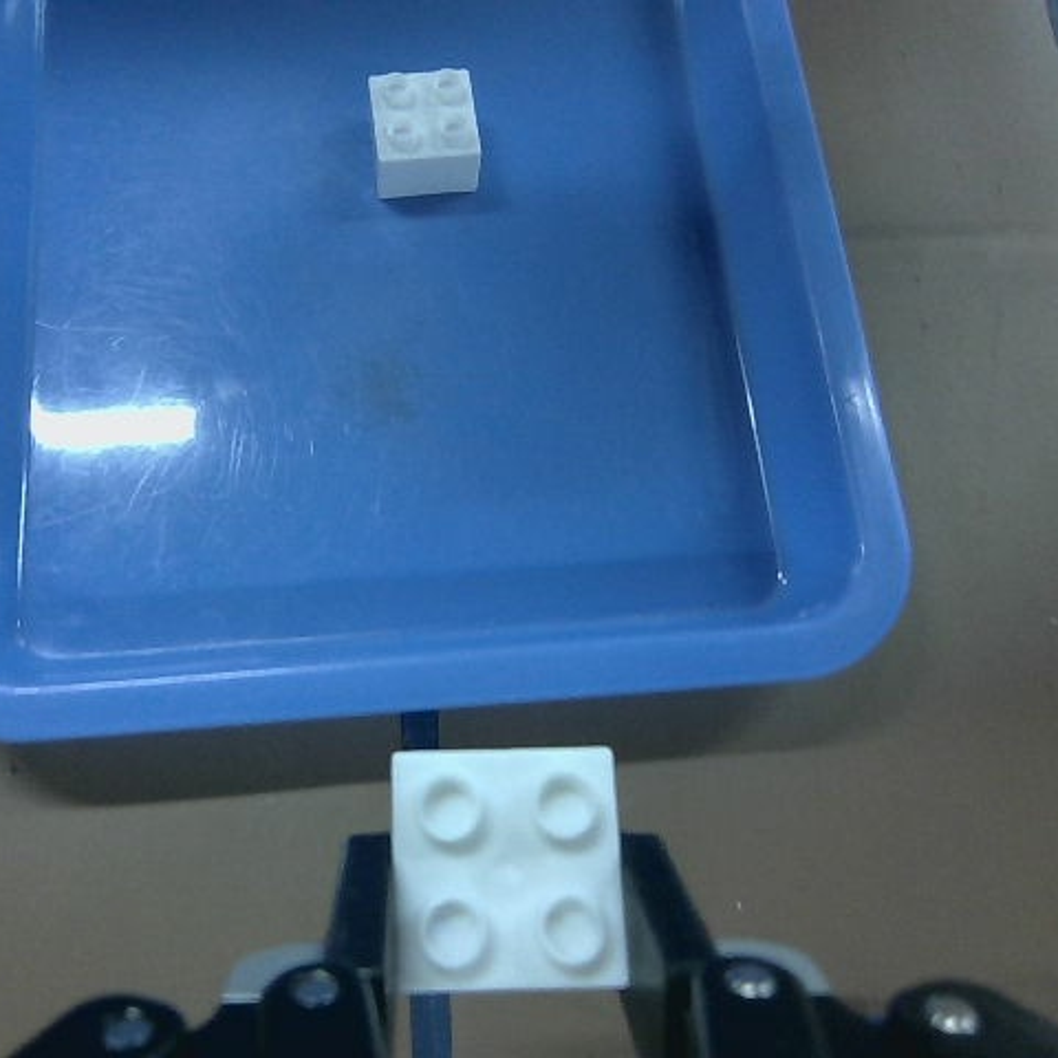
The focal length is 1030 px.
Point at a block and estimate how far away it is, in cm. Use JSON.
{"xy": [508, 893], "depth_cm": 14.3}
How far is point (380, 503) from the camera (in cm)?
30.1
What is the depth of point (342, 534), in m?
0.30
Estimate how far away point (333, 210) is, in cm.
33.1
